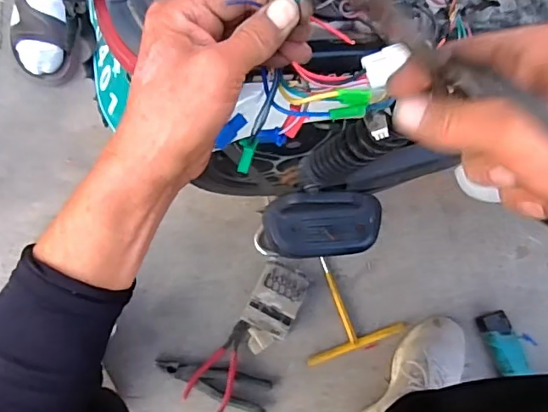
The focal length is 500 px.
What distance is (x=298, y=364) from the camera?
0.849 m

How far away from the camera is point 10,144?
0.921 metres

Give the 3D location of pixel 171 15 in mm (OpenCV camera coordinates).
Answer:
(-55, -101, 260)

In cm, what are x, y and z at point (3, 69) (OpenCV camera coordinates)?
(-52.2, -26.4, 93.2)

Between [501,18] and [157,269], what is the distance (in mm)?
660

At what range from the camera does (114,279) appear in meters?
0.283

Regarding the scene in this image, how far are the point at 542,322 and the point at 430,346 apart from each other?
0.712 feet

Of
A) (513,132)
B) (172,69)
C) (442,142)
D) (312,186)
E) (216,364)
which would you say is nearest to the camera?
(513,132)

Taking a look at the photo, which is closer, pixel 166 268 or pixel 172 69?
pixel 172 69

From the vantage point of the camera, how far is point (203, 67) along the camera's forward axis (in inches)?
9.76

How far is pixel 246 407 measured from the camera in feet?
2.636

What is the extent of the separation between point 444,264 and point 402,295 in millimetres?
88

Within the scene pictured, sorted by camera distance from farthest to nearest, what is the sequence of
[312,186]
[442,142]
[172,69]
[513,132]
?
[312,186], [172,69], [442,142], [513,132]

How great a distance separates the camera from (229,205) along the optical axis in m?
0.883

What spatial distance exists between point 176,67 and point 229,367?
0.652m

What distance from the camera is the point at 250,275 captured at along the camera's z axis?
878 mm

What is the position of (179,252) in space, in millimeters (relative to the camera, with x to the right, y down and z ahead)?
(-166, 80, 869)

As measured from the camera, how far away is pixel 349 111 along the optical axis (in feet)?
1.072

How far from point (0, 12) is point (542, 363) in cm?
119.8

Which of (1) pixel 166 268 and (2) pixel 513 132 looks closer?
(2) pixel 513 132

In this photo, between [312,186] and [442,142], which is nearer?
[442,142]

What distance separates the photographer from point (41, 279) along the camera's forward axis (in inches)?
10.40

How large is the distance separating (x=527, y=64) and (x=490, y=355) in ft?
2.533
